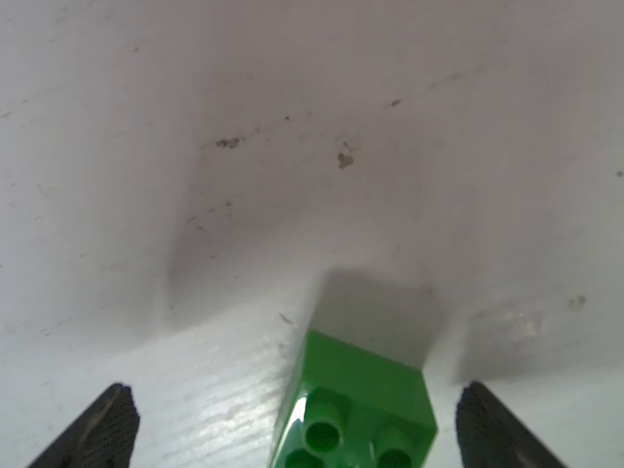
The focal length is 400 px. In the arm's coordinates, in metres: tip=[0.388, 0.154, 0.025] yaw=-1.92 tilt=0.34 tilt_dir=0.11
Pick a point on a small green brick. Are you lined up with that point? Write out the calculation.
Small green brick: at (351, 435)
Spot straight below the gripper: (299, 404)
Error right in the picture ≈ 0.012 m
Error up in the picture ≈ -0.003 m
Picture right, in the arm's axes = (cos(yaw), sin(yaw)) = (cos(-1.92), sin(-1.92)) = (-0.342, -0.940)
Picture up, in the arm's axes = (-sin(yaw), cos(yaw)) = (0.940, -0.342)
Move = error right × picture right + error up × picture up = 0.012 × (-0.342, -0.940) + (-0.003) × (0.940, -0.342) = (-0.007, -0.010) m
New position = tip + move = (0.388, 0.154) + (-0.007, -0.010) = (0.381, 0.144) m
Distance to move = √((-0.007)² + (-0.010)²) = 0.012 m
Lined up (within 0.02 m)? 0.012 < 0.02, so yes
